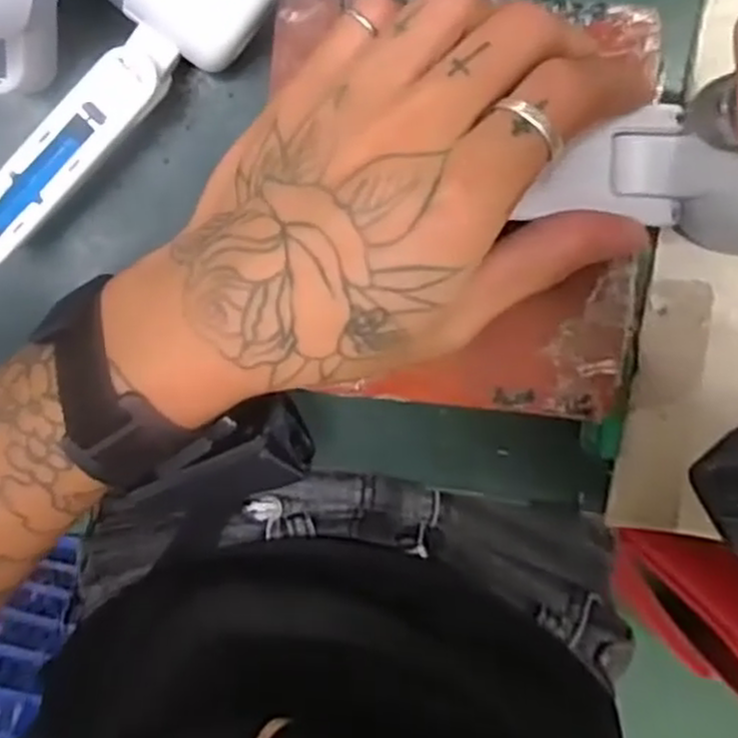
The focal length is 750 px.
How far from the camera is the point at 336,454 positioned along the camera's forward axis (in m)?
0.338

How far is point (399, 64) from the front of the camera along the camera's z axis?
0.214m

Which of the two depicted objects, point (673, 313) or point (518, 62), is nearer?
point (518, 62)

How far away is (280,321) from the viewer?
0.747 feet

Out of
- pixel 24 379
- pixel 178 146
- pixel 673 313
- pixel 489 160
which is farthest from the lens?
pixel 673 313

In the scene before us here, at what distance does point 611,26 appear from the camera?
0.861 feet

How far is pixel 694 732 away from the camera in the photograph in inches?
49.83

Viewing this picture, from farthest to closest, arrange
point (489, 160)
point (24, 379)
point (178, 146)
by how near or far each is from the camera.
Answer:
1. point (178, 146)
2. point (24, 379)
3. point (489, 160)

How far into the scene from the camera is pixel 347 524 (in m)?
0.462

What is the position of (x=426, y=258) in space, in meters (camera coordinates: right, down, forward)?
(0.015, -0.032, 0.216)

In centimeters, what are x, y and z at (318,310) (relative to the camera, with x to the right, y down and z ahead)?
(-1.6, -1.9, 22.5)

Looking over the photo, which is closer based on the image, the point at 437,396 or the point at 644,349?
the point at 437,396

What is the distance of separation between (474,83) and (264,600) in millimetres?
289

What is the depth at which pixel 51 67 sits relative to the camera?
263 millimetres

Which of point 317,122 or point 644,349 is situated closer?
point 317,122

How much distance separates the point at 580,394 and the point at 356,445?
0.091 metres

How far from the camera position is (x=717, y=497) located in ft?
0.840

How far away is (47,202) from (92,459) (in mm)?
93

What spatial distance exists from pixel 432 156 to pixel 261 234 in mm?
55

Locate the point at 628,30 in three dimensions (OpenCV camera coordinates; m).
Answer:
(0.087, -0.117, 0.263)

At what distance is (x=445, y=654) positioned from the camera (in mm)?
407

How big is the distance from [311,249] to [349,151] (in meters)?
0.031

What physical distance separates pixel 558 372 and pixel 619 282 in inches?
1.50
